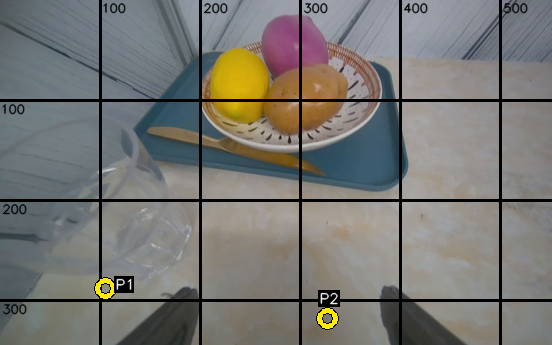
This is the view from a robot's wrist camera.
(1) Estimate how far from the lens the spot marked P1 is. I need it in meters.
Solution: about 0.146 m
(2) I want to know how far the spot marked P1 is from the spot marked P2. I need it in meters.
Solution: about 0.166 m
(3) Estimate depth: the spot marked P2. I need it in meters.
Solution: about 0.134 m
